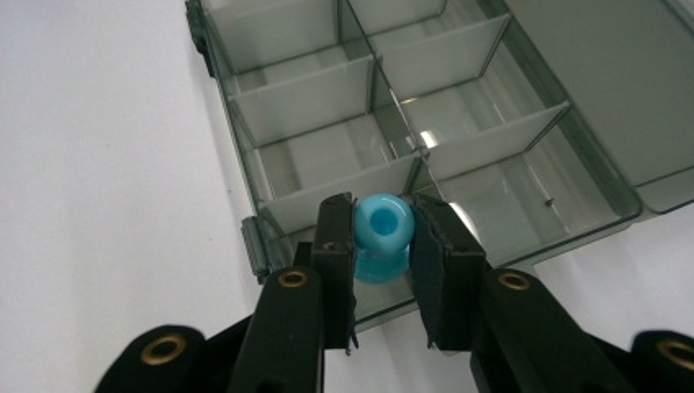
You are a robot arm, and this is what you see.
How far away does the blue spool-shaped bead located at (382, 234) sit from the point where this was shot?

around 85 millimeters

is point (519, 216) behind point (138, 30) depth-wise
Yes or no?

no

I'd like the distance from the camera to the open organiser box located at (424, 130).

around 181 millimeters

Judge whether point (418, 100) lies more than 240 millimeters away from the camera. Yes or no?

no

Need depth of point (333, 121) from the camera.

around 181 millimeters

